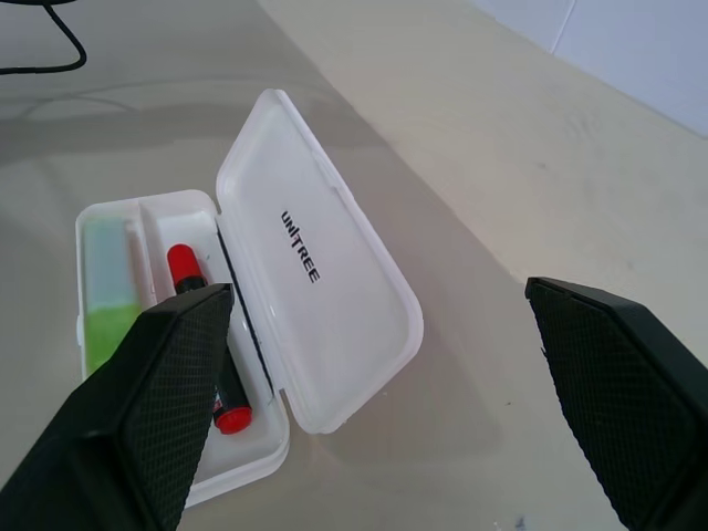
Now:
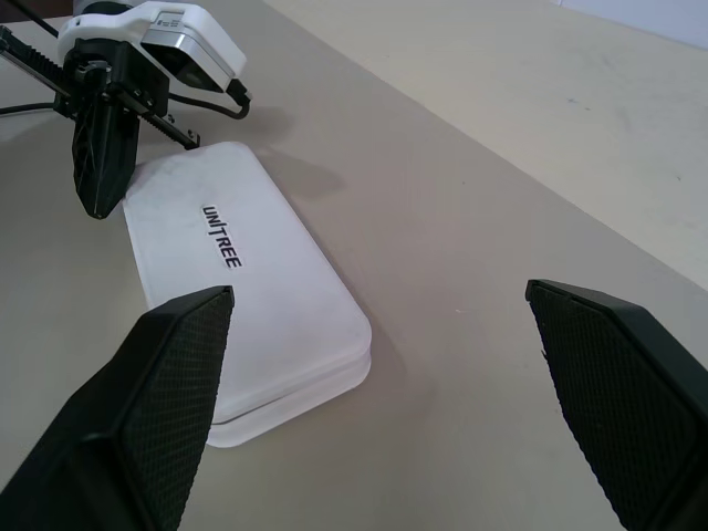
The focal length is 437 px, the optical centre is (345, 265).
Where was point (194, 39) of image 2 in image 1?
moved
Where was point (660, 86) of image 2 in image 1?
[643, 171]
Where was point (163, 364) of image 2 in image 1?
on the gripper
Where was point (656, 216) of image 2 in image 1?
hidden
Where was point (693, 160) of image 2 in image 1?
[659, 260]
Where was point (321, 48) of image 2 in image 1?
[319, 81]
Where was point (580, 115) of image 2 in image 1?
[561, 193]
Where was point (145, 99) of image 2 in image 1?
moved
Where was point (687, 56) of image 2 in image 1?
[674, 141]
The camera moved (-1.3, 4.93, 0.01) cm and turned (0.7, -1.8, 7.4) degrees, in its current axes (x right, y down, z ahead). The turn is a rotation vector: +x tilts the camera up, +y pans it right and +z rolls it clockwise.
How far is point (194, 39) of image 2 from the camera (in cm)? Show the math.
In image 1: it moved, so can't triangulate
Depth by eye ≈ 24.1 cm
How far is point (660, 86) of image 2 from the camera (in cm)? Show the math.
In image 1: (643, 171)
Lens distortion: too large to triangulate
Depth by eye ≈ 42.6 cm
